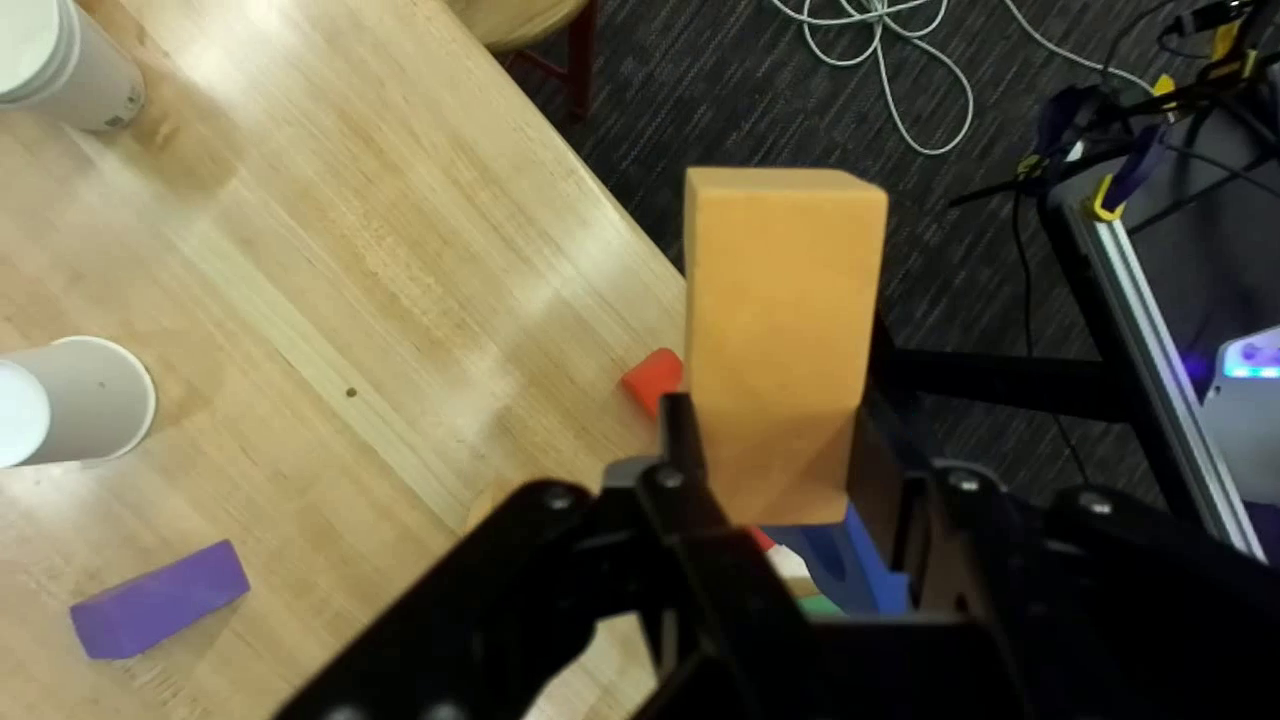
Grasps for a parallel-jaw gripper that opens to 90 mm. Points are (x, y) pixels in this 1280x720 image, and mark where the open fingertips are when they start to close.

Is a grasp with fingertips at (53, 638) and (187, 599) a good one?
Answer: No

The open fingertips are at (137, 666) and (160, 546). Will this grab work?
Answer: Yes

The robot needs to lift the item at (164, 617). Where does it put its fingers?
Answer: [[124, 565], [165, 650]]

